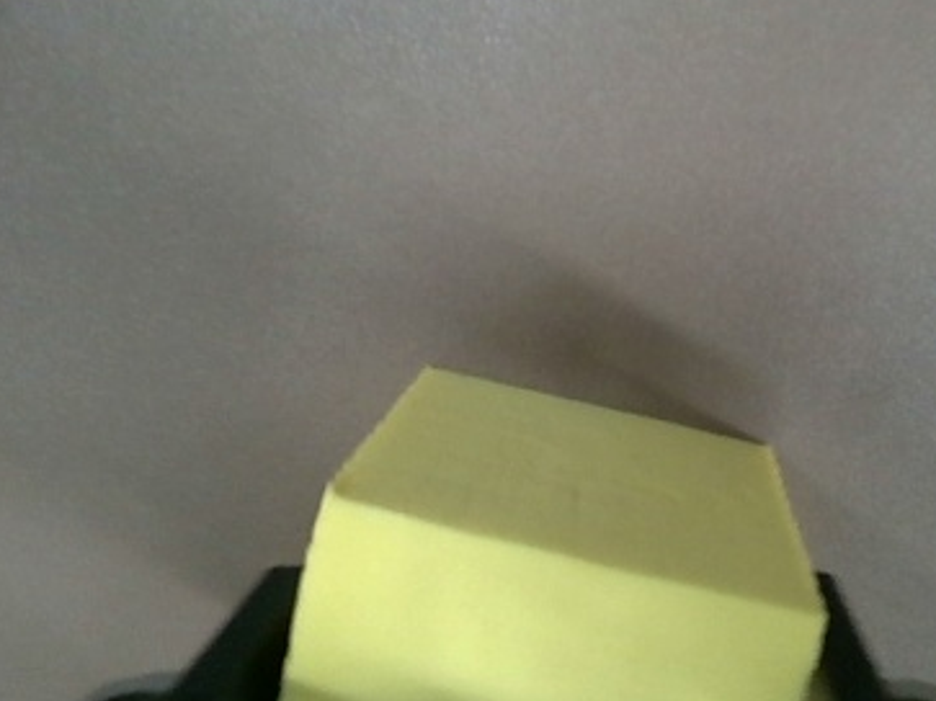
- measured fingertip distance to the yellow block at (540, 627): 4.9 cm
